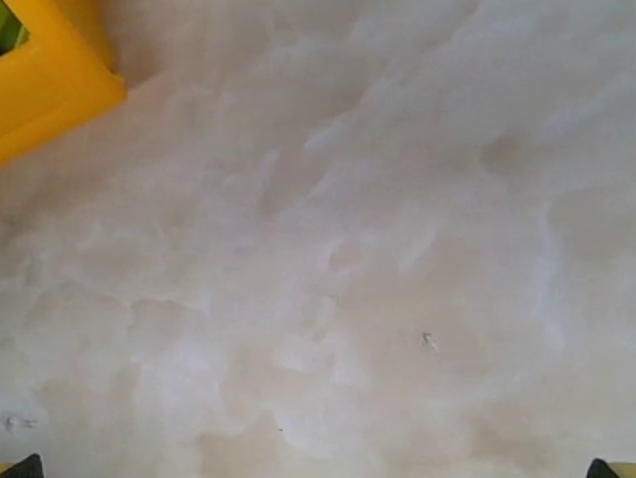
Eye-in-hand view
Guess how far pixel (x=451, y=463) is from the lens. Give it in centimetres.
19.1 cm.
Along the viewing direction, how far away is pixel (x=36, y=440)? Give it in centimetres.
23.4 cm.
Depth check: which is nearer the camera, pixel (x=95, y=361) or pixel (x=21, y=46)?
Pixel (x=21, y=46).
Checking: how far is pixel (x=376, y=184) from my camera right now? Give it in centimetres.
20.2 cm.
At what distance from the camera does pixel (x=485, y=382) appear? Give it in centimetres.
18.9 cm.
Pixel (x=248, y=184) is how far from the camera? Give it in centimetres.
21.4 cm.
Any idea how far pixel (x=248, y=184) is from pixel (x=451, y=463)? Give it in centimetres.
10.5 cm.
